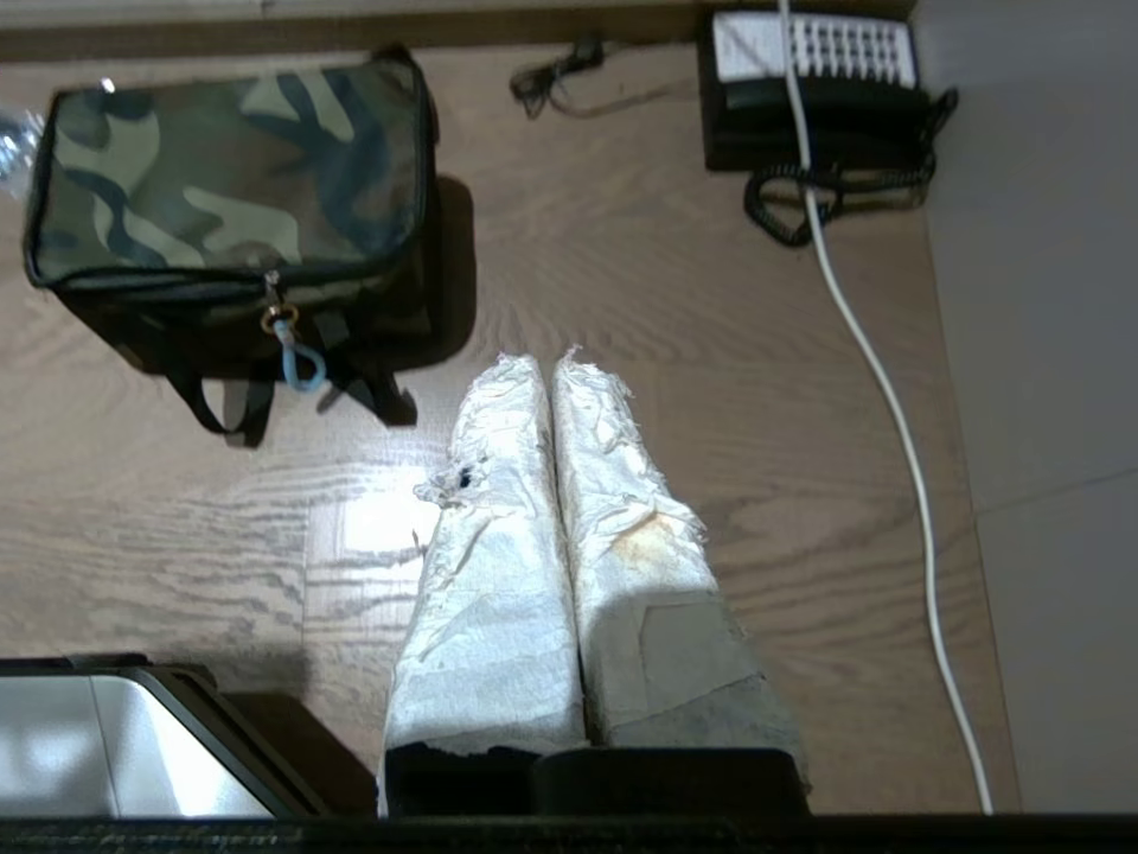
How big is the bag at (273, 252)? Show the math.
Actual size ≈ 31.3 cm
Endpoints: (32, 283), (438, 231)
Size in pixels = √((438 - 32)² + (283 - 231)²) = 409 px
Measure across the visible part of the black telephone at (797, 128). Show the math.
Actual size ≈ 21.7 cm
Endpoints: (703, 125), (935, 133)
Size in pixels = √((935 - 703)² + (133 - 125)²) = 232 px
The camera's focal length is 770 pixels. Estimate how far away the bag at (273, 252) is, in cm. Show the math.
Depth = focal length · actual size / size in pixels = 770 · 31.3 / 409 = 58.9 cm
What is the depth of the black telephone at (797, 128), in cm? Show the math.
Depth = focal length · actual size / size in pixels = 770 · 21.7 / 232 = 72.0 cm
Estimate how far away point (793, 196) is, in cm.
75.5
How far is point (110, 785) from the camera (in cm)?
41.5
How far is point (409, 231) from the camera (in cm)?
57.9
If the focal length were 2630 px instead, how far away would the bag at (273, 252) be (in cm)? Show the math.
Depth = focal length · actual size / size in pixels = 2630 · 31.3 / 409 = 201.3 cm
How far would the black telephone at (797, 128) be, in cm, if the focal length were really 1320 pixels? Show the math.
Depth = focal length · actual size / size in pixels = 1320 · 21.7 / 232 = 123.5 cm
